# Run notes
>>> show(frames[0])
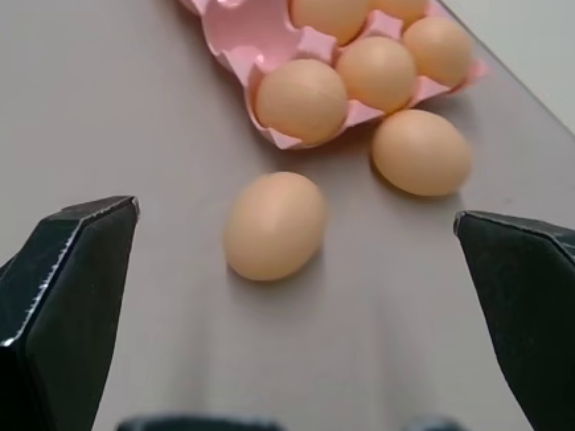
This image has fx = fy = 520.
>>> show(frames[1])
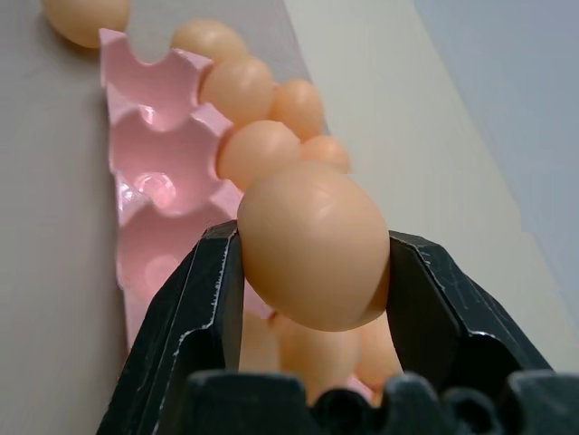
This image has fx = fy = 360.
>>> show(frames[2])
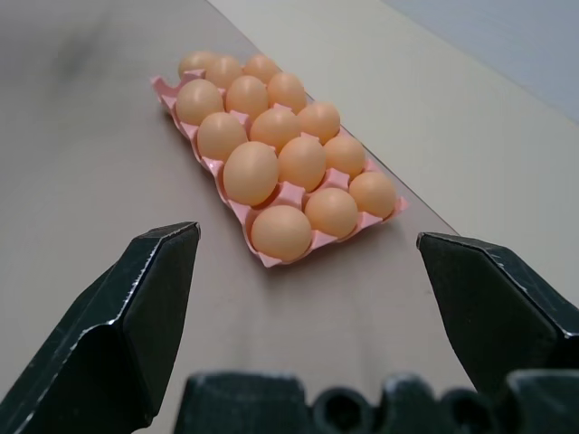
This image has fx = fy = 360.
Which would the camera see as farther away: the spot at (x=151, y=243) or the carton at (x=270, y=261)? Of the spot at (x=151, y=243) and the carton at (x=270, y=261), the more remote from the camera is the carton at (x=270, y=261).
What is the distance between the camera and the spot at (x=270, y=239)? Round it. Along the camera's viewing axis, the spot at (x=270, y=239) is 24 cm out.
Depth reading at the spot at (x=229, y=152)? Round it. Looking through the camera, the spot at (x=229, y=152) is about 28 cm away.
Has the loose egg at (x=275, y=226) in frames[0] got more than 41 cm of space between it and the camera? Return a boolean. False
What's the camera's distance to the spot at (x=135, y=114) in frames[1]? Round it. The depth of the spot at (x=135, y=114) in frames[1] is 16 cm.
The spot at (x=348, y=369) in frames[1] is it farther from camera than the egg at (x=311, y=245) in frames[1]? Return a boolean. True
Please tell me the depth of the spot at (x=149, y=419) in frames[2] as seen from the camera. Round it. The spot at (x=149, y=419) in frames[2] lies at roughly 7 cm from the camera.
